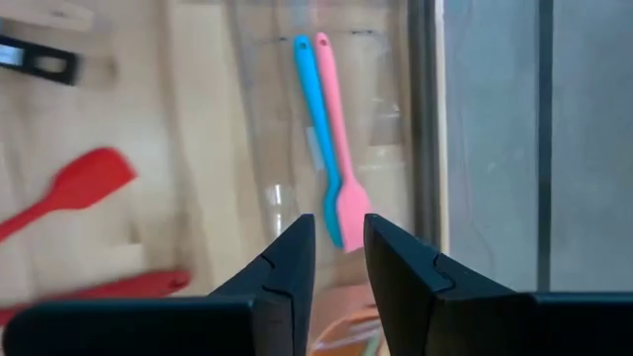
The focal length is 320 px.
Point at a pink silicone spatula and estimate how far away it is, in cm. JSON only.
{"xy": [339, 148], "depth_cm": 31.5}
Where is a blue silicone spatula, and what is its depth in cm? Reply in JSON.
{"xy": [320, 133], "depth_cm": 31.1}
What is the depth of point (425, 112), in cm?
33.2
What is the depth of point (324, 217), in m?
0.326
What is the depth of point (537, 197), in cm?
132.6
